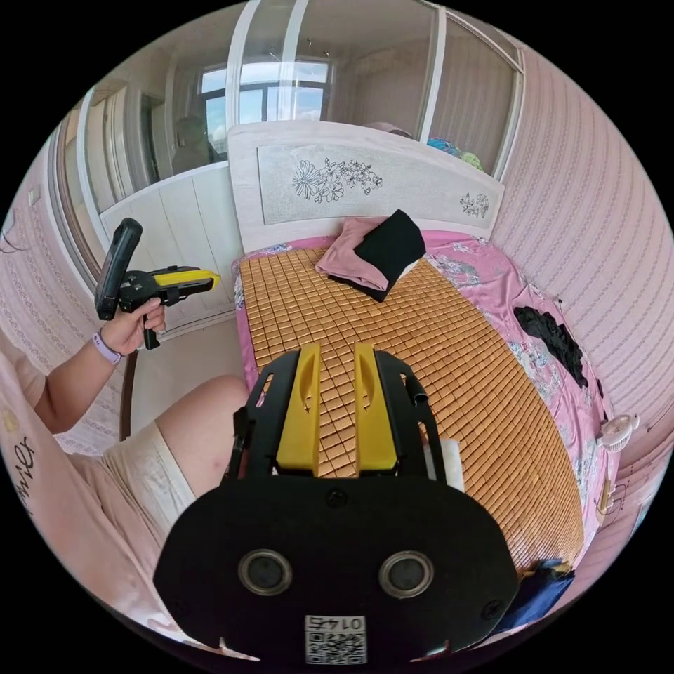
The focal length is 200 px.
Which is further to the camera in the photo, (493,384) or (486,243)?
(486,243)

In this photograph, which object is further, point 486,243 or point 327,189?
point 486,243

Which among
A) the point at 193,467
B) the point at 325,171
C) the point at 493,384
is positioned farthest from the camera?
the point at 325,171

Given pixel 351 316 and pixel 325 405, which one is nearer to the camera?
pixel 325 405

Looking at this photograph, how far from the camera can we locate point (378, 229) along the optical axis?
2.422 ft

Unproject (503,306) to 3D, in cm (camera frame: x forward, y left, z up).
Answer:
(85.8, -92.4, 20.6)

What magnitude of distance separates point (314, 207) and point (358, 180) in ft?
0.90

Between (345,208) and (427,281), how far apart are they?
1.866ft

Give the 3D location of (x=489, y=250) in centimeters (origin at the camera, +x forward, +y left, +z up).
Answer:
(128.6, -130.5, 80.3)

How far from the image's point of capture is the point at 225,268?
107.7 cm

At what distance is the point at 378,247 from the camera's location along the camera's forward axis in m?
0.73

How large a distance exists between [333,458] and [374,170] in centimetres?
123.5

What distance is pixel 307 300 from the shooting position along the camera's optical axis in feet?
2.35

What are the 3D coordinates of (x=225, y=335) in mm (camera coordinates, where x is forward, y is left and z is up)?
(1303, 838, 59)

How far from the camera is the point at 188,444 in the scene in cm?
32.5

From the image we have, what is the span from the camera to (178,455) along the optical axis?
0.30 m

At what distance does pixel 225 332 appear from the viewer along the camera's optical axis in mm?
1316

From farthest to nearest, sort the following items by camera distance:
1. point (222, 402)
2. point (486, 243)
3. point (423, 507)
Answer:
point (486, 243)
point (222, 402)
point (423, 507)

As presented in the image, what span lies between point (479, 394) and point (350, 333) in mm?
499

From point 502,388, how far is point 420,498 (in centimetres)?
81.5

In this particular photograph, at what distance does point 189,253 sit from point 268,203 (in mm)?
589

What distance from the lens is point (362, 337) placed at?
638 millimetres

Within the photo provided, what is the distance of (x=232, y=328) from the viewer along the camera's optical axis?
133.5 centimetres
